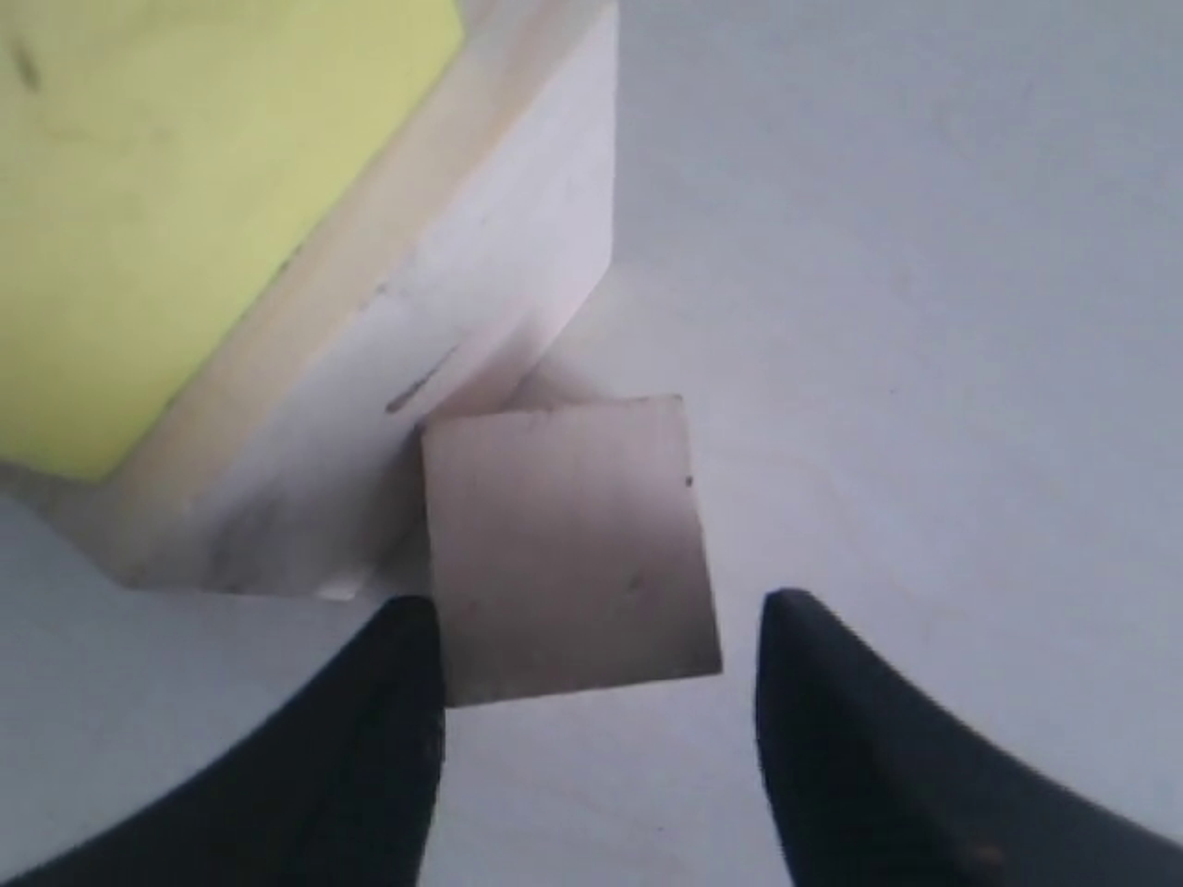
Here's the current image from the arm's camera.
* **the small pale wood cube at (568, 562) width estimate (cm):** 3.7
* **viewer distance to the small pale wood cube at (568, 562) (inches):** 5.0
